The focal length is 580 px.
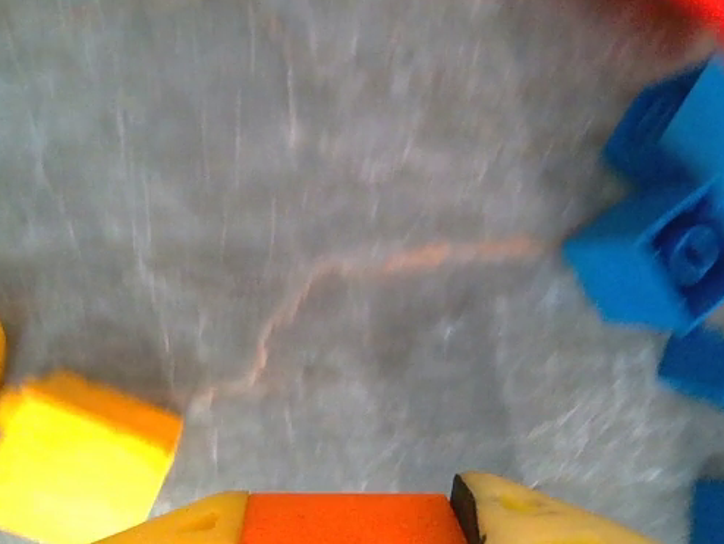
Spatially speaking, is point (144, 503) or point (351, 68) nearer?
point (144, 503)

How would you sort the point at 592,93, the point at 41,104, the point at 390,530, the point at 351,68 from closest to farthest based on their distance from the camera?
the point at 390,530, the point at 41,104, the point at 351,68, the point at 592,93

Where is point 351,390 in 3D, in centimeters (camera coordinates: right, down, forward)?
(-0.4, 3.8, 18.4)

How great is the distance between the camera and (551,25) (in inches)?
7.96

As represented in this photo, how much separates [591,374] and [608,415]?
17 mm

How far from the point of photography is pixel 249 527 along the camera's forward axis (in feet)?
0.244

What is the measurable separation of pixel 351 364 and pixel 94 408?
76 millimetres

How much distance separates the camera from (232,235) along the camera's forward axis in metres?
0.176

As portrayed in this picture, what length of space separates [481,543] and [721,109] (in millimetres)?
169

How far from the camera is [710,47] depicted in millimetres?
218

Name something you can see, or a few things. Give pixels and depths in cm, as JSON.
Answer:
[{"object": "orange lego", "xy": [352, 540], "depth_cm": 7.4}]

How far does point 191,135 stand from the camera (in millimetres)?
173

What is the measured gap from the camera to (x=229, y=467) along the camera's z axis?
17.5cm

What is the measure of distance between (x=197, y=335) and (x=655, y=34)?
0.192 metres

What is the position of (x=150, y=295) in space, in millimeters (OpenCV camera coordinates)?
(-63, 7, 170)

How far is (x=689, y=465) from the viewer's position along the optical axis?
0.214 metres

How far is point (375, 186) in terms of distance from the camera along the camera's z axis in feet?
0.613

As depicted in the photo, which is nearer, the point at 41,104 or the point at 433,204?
the point at 41,104
